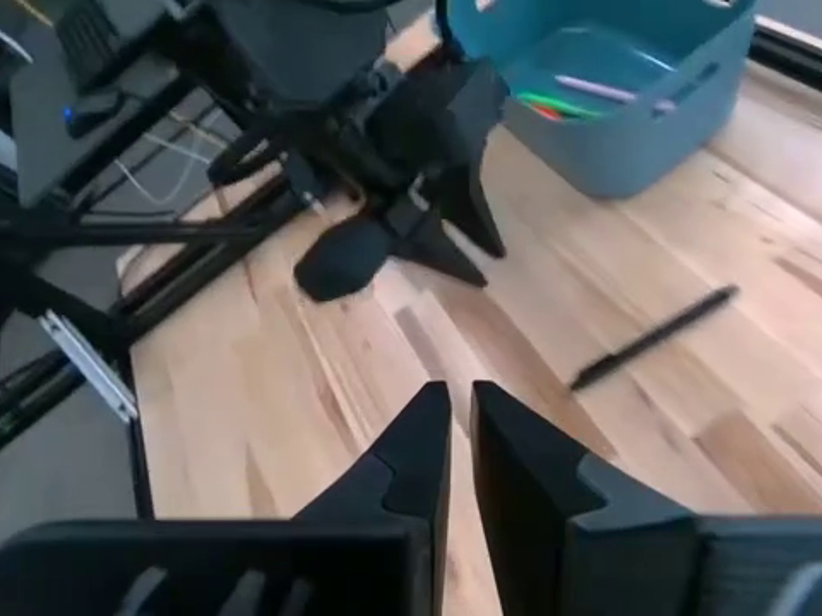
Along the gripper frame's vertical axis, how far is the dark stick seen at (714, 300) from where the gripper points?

down 0.085 metres

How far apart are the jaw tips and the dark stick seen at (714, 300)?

roughly 0.381 metres

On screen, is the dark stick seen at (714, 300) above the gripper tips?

yes

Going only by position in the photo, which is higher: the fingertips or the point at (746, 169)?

the point at (746, 169)

